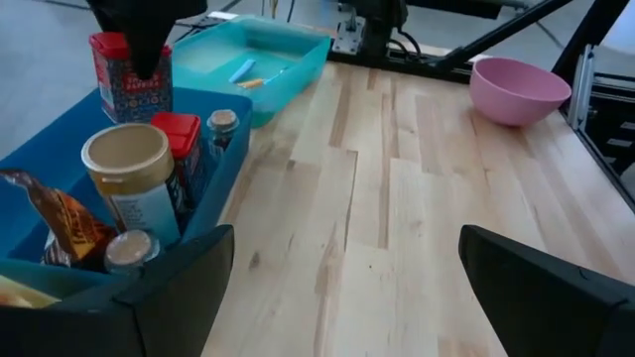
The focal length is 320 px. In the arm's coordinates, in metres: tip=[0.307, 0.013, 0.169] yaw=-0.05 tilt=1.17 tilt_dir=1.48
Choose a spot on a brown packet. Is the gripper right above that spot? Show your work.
Brown packet: at (75, 249)
Where the gripper would land: below the picture
Gap right in the picture ≈ -0.175 m
Gap up in the picture ≈ 0.066 m
Picture right, in the arm's axes = (cos(yaw), sin(yaw)) = (cos(-0.05), sin(-0.05)) = (0.999, -0.050)
Picture up, in the arm's axes = (-sin(yaw), cos(yaw)) = (0.050, 0.999)
Move = gap right * picture right + gap up * picture up = -0.175 * (0.999, -0.050) + 0.066 * (0.050, 0.999) = (-0.172, 0.075) m
New position = tip + move = (0.307, 0.013) + (-0.172, 0.075) = (0.135, 0.088) m
Distance to move = sqrt((-0.172)^2 + 0.075^2) = 0.188 m
Lined up (within 0.02 m)? 0.188 >= 0.02, so no
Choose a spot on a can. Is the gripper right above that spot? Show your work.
Can: at (126, 157)
Where the gripper would land: below the picture
Gap right in the picture ≈ -0.148 m
Gap up in the picture ≈ 0.121 m
Picture right, in the arm's axes = (cos(yaw), sin(yaw)) = (cos(-0.05), sin(-0.05)) = (0.999, -0.050)
Picture up, in the arm's axes = (-sin(yaw), cos(yaw)) = (0.050, 0.999)
Move = gap right * picture right + gap up * picture up = -0.148 * (0.999, -0.050) + 0.121 * (0.050, 0.999) = (-0.142, 0.128) m
New position = tip + move = (0.307, 0.013) + (-0.142, 0.128) = (0.165, 0.141) m
Distance to move = sqrt((-0.142)^2 + 0.128^2) = 0.191 m
Lined up (within 0.02 m)? 0.191 >= 0.02, so no
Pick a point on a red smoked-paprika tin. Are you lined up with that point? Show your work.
Red smoked-paprika tin: at (135, 98)
Where the gripper would land: below the picture
Gap right in the picture ≈ -0.186 m
Gap up in the picture ≈ 0.223 m
Picture right, in the arm's axes = (cos(yaw), sin(yaw)) = (cos(-0.05), sin(-0.05)) = (0.999, -0.050)
Picture up, in the arm's axes = (-sin(yaw), cos(yaw)) = (0.050, 0.999)
Move = gap right * picture right + gap up * picture up = -0.186 * (0.999, -0.050) + 0.223 * (0.050, 0.999) = (-0.175, 0.232) m
New position = tip + move = (0.307, 0.013) + (-0.175, 0.232) = (0.132, 0.245) m
Distance to move = sqrt((-0.175)^2 + 0.232^2) = 0.291 m
Lined up (within 0.02 m)? 0.291 >= 0.02, so no
